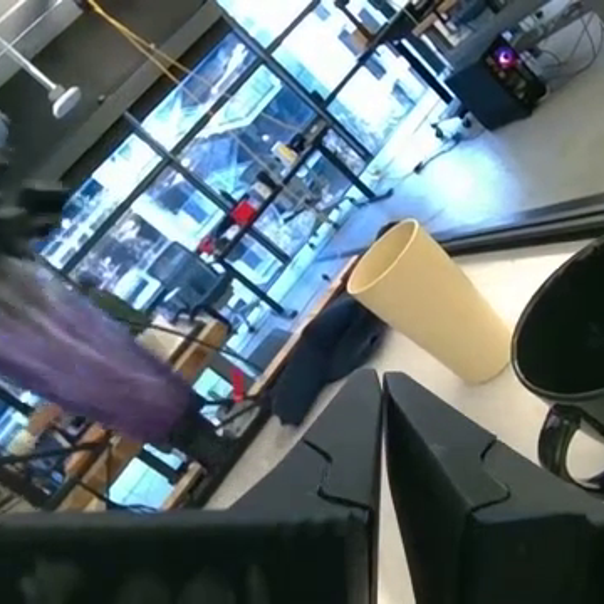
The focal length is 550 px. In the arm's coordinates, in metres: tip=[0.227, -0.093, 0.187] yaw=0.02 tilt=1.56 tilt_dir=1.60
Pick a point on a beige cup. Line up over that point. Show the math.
Beige cup: at (408, 284)
Where the gripper would land: right of the picture
Gap right in the picture ≈ -0.032 m
Gap up in the picture ≈ 0.288 m
Picture right, in the arm's axes = (cos(yaw), sin(yaw)) = (cos(0.02), sin(0.02)) = (1.000, 0.020)
Picture up, in the arm's axes = (-sin(yaw), cos(yaw)) = (-0.020, 1.000)
Move = gap right · picture right + gap up · picture up = -0.032 · (1.000, 0.020) + 0.288 · (-0.020, 1.000) = (-0.038, 0.287) m
Target = tip + move = (0.227, -0.093) + (-0.038, 0.287) = (0.189, 0.194) m
Distance to move = √((-0.038)² + 0.287²) = 0.290 m
Lined up before the move (within 0.02 m)? 0.290 ≥ 0.02, so no
